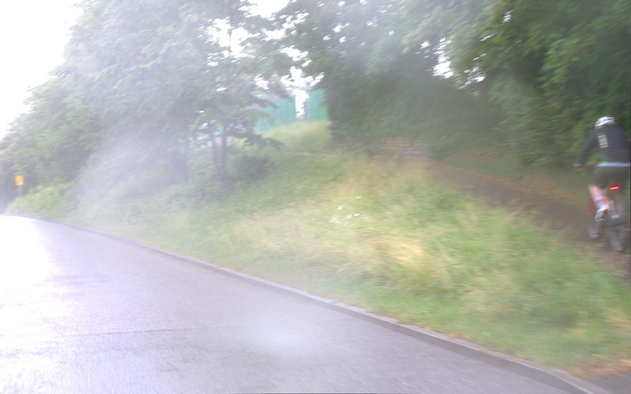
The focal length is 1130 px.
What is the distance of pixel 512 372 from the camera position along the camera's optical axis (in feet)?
27.2

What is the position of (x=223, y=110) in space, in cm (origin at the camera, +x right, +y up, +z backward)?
(-229, 208, -2863)

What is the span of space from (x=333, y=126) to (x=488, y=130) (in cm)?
1479

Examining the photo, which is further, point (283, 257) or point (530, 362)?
point (283, 257)

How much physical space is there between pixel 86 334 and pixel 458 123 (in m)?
20.2

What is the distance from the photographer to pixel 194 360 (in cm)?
900

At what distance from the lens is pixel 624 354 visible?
8.05m

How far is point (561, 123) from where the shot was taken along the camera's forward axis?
73.3 ft

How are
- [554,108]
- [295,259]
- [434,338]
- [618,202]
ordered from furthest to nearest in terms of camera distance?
[554,108] → [295,259] → [618,202] → [434,338]

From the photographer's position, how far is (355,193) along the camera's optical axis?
19.5 meters

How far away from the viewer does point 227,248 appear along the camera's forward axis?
19839 mm

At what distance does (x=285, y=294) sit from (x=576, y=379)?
6.42 meters

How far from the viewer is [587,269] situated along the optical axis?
36.7 feet

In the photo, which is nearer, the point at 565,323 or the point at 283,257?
the point at 565,323

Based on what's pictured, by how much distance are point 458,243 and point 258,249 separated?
5.80m

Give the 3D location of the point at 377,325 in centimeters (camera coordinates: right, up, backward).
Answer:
(61, -127, -1082)

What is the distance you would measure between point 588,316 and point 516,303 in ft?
2.70

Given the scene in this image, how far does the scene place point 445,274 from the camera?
12062mm

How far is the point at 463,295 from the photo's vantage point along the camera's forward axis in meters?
11.2

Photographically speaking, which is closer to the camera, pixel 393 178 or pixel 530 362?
pixel 530 362

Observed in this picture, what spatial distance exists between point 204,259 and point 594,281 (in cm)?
1034

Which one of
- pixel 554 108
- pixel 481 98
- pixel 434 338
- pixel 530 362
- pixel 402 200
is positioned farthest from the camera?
pixel 481 98

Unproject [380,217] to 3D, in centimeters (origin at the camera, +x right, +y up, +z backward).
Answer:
(99, -36, -1649)
